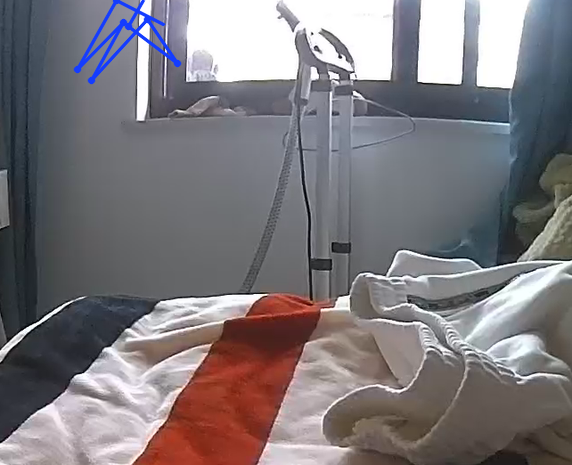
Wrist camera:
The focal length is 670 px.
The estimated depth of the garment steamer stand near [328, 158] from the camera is 1.66 meters.
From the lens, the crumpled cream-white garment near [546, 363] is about 0.40 meters away.
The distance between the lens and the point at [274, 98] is 1.92 meters.
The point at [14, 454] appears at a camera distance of 0.42 meters.
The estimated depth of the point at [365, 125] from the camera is 1.79 meters.
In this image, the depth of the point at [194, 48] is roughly 2.01 meters.
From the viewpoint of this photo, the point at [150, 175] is 1.93 meters away.
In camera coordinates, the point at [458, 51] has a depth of 1.86 meters.
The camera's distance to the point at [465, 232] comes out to 1.73 meters.
